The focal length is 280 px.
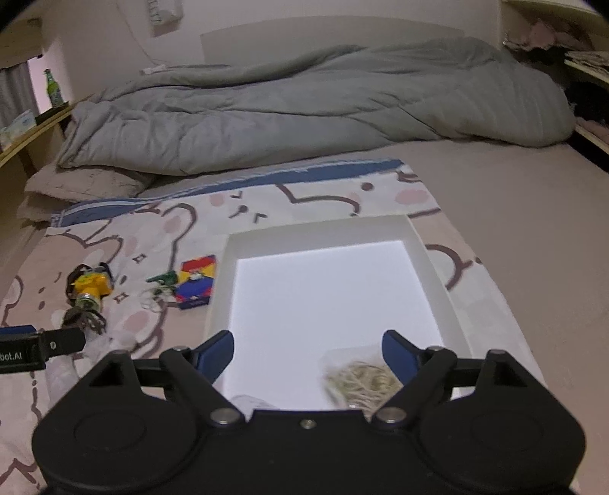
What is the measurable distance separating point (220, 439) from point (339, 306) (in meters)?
0.314

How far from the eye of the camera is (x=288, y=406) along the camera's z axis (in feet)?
0.890

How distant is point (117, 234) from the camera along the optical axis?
1.717 ft

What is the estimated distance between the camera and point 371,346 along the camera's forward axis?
0.306 meters

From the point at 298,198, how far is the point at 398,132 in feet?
1.269

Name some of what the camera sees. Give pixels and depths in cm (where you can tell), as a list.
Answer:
- grey duvet [304,106]: 66.5 cm
- tray [220,288]: 35.0 cm
- green bottle [55,89]

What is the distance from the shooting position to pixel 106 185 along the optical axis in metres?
0.602

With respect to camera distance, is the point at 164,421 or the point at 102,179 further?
the point at 102,179

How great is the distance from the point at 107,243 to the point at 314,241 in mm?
465

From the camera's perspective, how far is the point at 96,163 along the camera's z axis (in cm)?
57.7

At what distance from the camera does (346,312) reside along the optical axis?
35.0 centimetres

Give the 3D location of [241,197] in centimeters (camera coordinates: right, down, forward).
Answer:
(-13.7, -13.0, 53.5)

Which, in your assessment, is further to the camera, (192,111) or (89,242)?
(192,111)

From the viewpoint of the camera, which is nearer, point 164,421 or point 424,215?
point 164,421

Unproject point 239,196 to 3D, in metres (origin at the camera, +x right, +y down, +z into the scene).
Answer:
(-0.139, -0.132, 0.535)

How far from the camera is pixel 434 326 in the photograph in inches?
12.58

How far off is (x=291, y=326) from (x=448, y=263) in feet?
0.762

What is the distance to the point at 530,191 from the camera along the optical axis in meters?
0.513
